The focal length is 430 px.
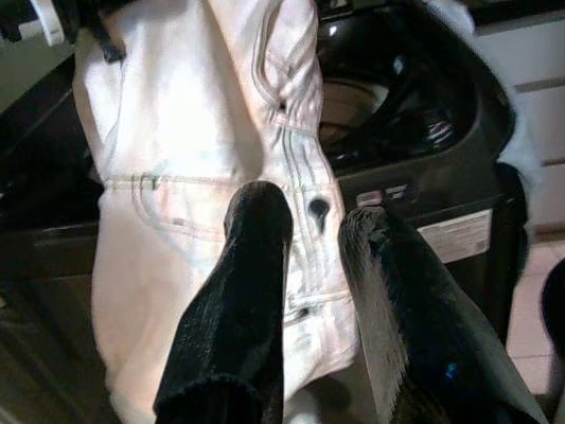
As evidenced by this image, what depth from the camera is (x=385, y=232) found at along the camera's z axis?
81mm

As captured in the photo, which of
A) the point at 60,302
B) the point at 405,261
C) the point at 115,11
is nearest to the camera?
the point at 405,261

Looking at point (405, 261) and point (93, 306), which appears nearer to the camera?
point (405, 261)

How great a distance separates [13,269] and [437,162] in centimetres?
37.8

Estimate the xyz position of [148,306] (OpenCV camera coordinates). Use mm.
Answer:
(-102, 72, 332)

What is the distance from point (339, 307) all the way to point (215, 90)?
0.189 metres

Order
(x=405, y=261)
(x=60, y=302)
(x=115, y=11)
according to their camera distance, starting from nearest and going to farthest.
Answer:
(x=405, y=261), (x=115, y=11), (x=60, y=302)

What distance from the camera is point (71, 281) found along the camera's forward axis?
400 mm

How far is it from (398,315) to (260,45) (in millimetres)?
317

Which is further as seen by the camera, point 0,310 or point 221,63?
point 0,310

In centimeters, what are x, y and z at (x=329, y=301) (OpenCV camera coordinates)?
(3.6, 6.8, 33.0)

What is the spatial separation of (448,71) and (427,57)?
0.052m

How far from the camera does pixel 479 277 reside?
367mm

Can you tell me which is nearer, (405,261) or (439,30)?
(405,261)

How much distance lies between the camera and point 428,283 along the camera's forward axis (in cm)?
6.6

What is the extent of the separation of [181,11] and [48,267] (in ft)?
0.836

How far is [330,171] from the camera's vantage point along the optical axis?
1.054 ft

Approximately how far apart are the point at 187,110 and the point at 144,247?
106 millimetres

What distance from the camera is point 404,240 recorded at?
0.254 ft

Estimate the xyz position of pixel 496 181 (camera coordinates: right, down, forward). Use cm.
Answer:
(15.7, -2.2, 31.2)

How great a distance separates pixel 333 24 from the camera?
574mm

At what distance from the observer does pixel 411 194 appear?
0.319 meters

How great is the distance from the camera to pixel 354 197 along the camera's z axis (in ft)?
1.070
